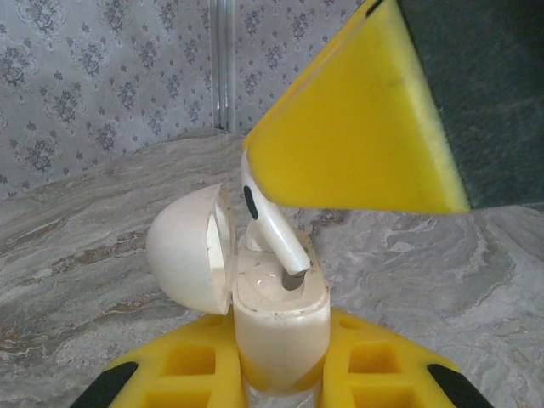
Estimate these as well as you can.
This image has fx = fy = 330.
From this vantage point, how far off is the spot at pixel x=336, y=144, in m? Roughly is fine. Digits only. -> 0.06
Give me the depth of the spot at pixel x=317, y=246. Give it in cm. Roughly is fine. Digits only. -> 41
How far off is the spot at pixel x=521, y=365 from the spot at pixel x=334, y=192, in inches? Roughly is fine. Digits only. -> 13
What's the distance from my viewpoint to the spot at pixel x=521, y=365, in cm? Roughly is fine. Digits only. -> 28
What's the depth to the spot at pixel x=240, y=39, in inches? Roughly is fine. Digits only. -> 30
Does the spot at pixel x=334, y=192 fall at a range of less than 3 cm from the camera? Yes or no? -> No.
